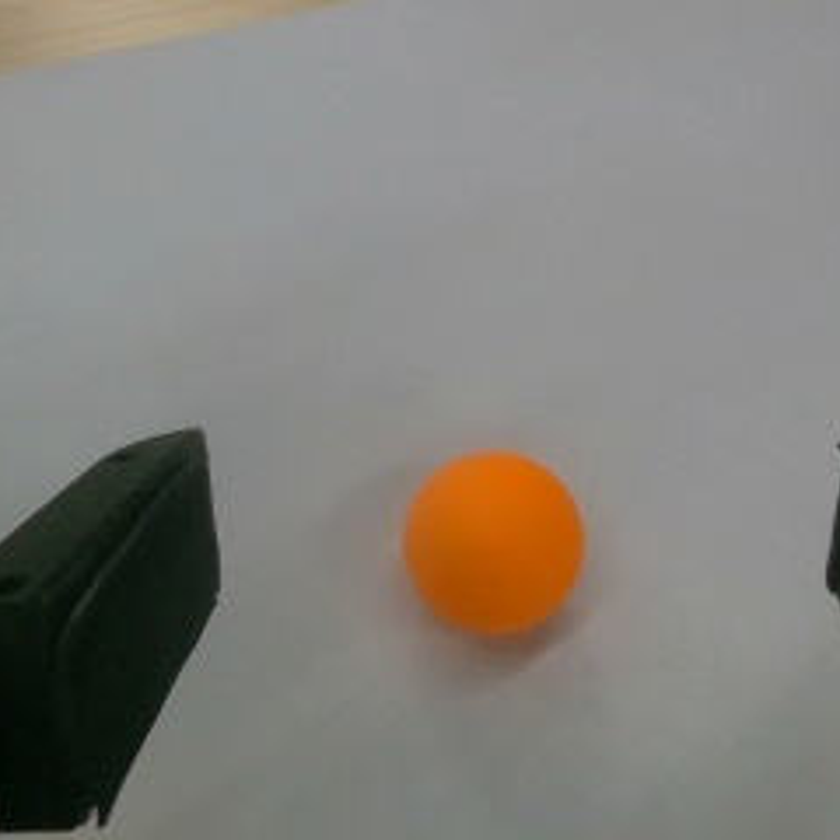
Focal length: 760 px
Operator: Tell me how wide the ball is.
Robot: 3.9cm
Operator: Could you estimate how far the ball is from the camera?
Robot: 15.6cm
